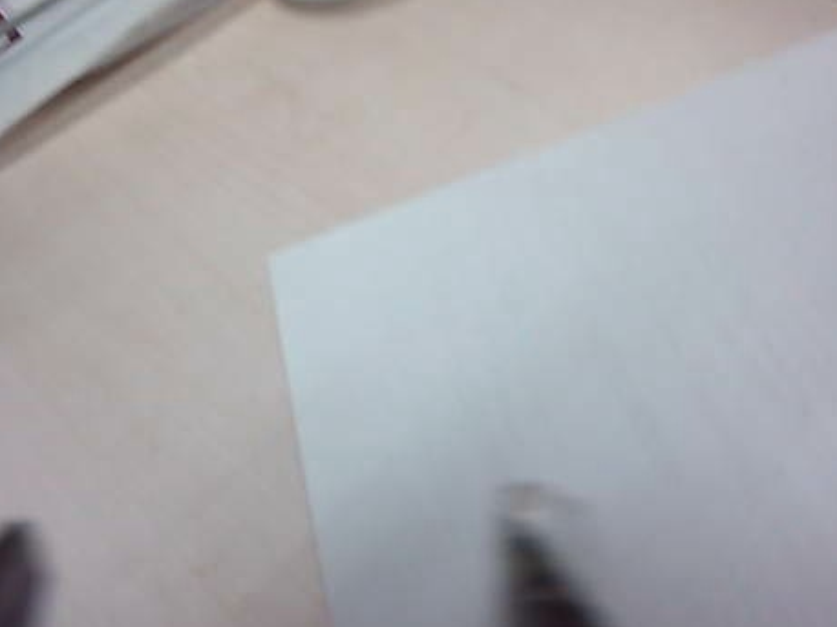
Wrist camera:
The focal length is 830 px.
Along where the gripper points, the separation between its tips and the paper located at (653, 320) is 13 centimetres.
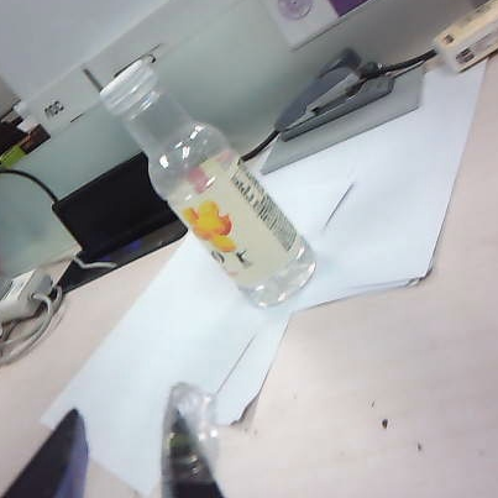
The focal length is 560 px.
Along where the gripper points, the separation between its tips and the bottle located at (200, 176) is 28 centimetres.
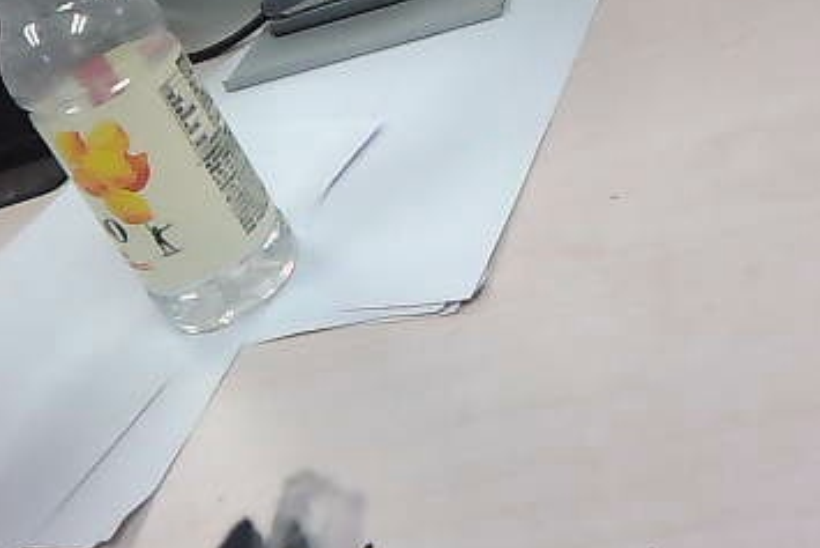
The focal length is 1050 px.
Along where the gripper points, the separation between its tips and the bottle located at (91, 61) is 27 centimetres.
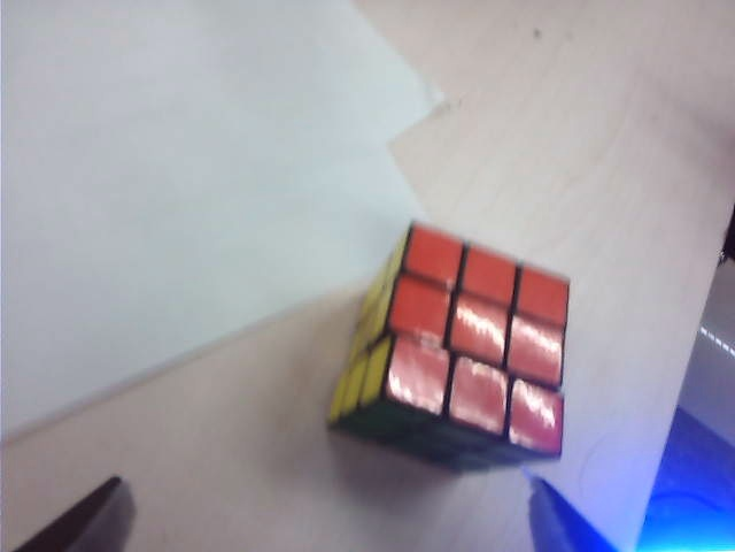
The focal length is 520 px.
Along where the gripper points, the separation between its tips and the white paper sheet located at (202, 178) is 14 centimetres.
